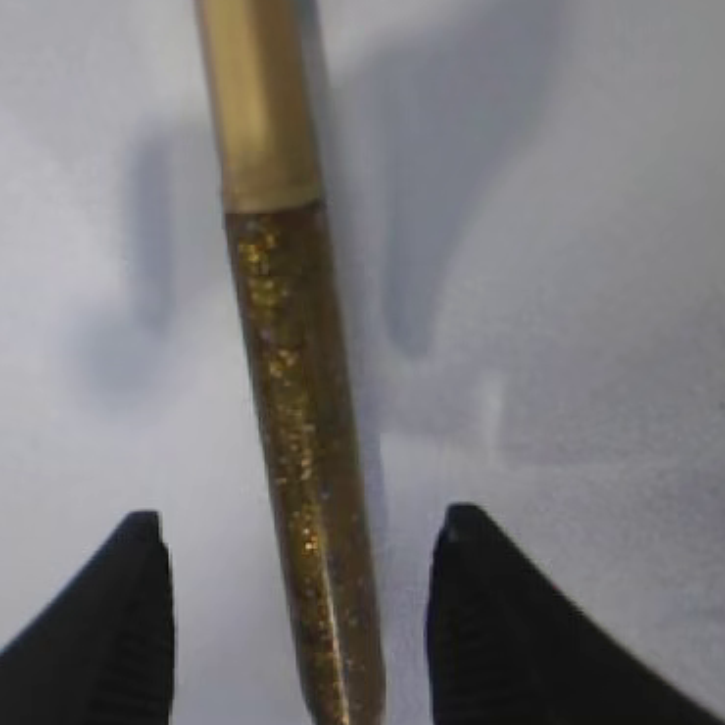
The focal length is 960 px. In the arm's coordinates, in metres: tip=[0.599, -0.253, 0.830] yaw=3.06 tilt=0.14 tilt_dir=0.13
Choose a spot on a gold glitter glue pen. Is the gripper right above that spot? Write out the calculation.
Gold glitter glue pen: at (285, 390)
Where the gripper would land: (313, 443)
Gap right in the picture ~ -0.004 m
Gap up in the picture ~ 0.009 m
Picture right, in the arm's axes = (cos(yaw), sin(yaw)) = (cos(3.06), sin(3.06)) = (-0.997, 0.082)
Picture up, in the arm's axes = (-sin(yaw), cos(yaw)) = (-0.082, -0.997)
Move = gap right * picture right + gap up * picture up = -0.004 * (-0.997, 0.082) + 0.009 * (-0.082, -0.997) = (0.003, -0.009) m
Target = tip + move = (0.599, -0.253) + (0.003, -0.009) = (0.602, -0.262) m
Distance to move = sqrt(0.003**2 + (-0.009)**2) = 0.009 m
Lined up (within 0.02 m)? 0.009 < 0.02, so yes
